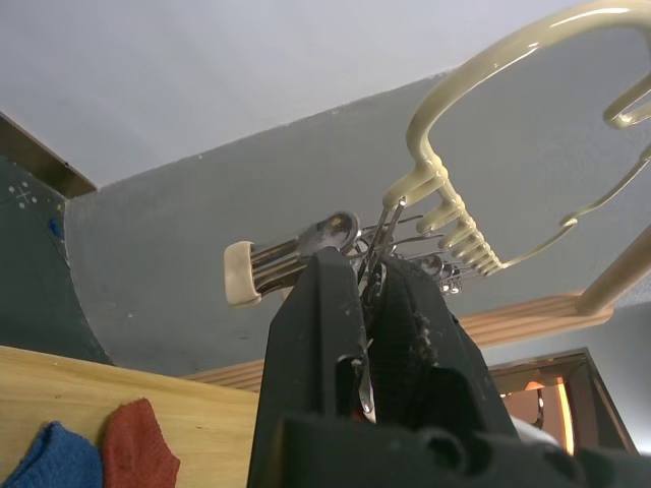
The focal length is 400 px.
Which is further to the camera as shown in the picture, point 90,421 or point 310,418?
point 90,421

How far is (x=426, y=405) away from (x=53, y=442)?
29.0 cm

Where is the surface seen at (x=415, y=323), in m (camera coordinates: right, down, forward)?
(0.016, 0.014, 0.069)

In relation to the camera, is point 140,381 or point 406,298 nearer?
point 406,298

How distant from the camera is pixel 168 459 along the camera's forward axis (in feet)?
1.10

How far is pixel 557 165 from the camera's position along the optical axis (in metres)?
0.74

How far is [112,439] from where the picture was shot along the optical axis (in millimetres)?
293

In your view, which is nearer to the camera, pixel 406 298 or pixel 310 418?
pixel 310 418

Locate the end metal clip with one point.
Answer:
(350, 238)

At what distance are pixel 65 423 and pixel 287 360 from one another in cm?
29.1

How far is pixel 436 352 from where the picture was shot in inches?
2.52

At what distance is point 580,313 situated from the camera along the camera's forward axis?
1.528 feet

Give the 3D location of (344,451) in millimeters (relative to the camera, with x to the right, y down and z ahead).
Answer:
(2, 24, 45)

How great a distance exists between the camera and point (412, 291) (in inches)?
2.99

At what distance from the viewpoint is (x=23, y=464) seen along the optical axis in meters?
0.24

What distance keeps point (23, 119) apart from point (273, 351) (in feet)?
3.29

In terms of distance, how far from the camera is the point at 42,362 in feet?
0.91

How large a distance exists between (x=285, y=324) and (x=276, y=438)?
2.3 centimetres
